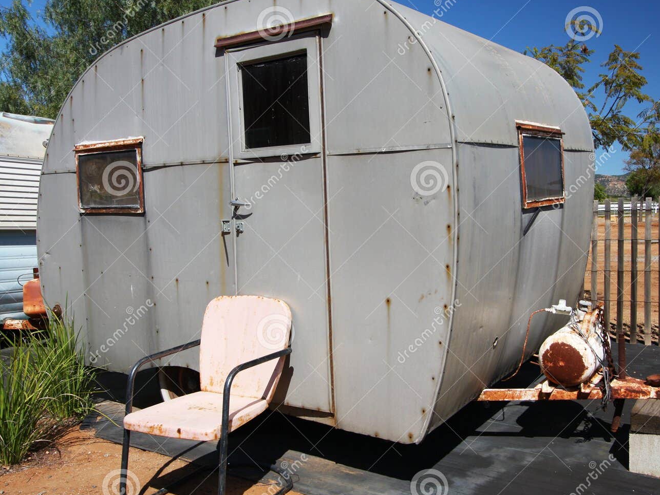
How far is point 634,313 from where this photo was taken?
7424 millimetres

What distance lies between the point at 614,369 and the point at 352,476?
7.50 feet

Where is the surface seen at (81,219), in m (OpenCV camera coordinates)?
(-2.25, -0.26, 5.80)

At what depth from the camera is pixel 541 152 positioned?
491 cm

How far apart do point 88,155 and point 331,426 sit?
10.5 ft

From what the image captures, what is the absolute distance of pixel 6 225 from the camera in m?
8.32

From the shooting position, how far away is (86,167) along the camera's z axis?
5721 millimetres

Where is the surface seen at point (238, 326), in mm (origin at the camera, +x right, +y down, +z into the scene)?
(-653, 569, 4523)

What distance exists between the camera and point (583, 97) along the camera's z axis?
1578 centimetres

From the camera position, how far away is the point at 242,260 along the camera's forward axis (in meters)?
4.64

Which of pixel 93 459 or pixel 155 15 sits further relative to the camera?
pixel 155 15

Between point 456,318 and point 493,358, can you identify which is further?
point 493,358

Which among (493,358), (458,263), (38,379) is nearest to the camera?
(458,263)

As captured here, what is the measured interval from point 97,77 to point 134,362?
250cm

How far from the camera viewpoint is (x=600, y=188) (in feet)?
81.5

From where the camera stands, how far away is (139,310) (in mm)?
5380

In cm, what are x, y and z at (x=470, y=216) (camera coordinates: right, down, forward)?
(84, -18, 376)

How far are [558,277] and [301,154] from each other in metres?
2.68

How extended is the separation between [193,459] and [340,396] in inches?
58.0

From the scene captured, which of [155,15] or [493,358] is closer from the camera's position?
[493,358]

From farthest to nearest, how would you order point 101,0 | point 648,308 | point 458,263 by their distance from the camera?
point 101,0
point 648,308
point 458,263

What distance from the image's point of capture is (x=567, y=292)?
19.1 ft

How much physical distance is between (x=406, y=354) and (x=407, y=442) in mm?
559
